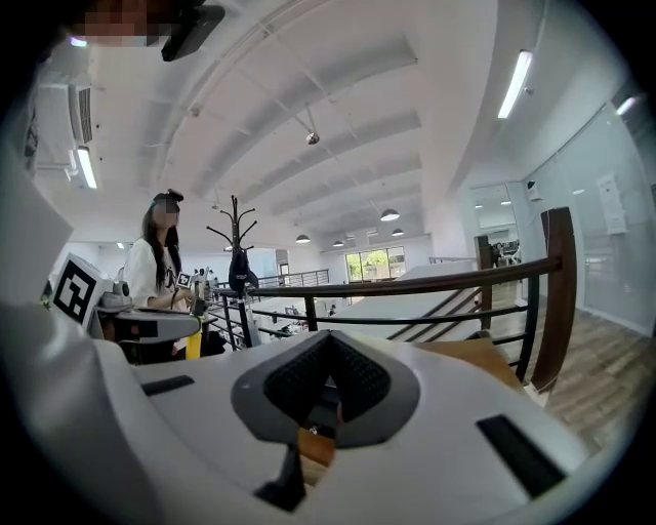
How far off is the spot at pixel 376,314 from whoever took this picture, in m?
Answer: Maybe 2.43m.
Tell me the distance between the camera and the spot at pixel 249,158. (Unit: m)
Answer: Around 3.26m.
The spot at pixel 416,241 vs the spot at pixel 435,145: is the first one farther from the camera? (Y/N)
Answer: Y
